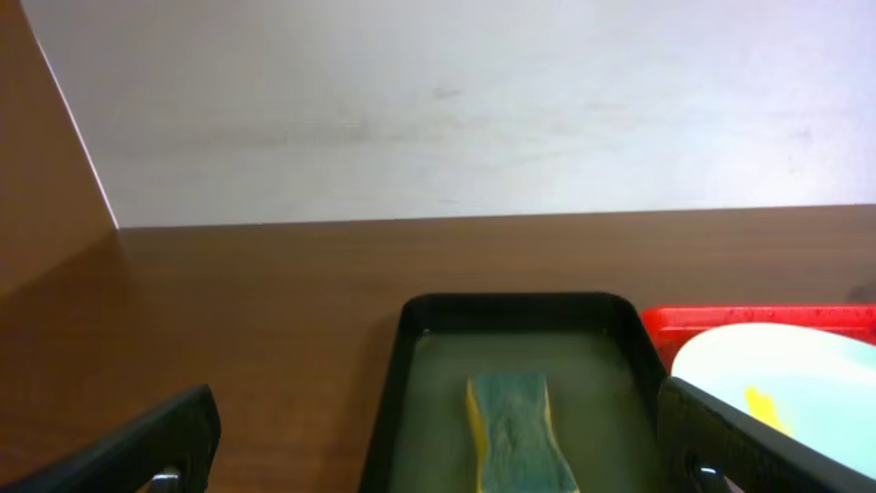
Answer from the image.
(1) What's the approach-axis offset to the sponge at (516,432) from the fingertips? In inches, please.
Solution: 4.8 in
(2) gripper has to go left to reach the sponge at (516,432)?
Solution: no
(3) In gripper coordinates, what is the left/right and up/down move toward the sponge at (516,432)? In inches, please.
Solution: 1.9 in right and 5.8 in down
